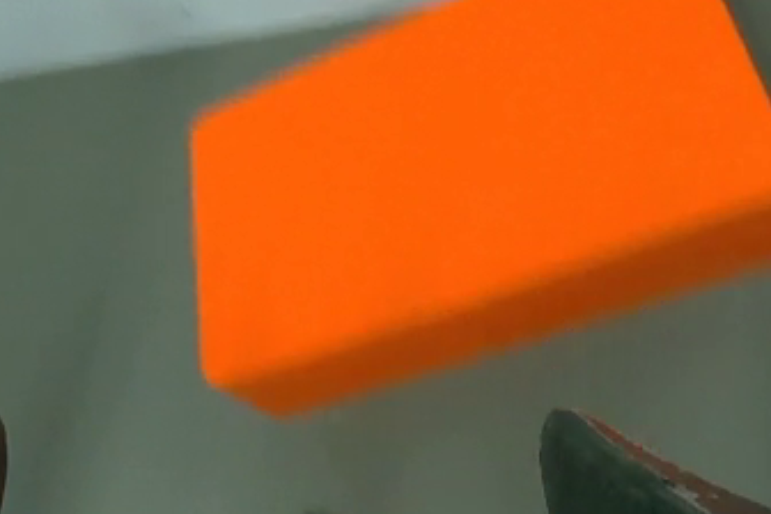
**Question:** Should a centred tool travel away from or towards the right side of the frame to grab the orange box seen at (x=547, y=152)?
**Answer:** Towards

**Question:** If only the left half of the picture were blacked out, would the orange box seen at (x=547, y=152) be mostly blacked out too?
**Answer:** No

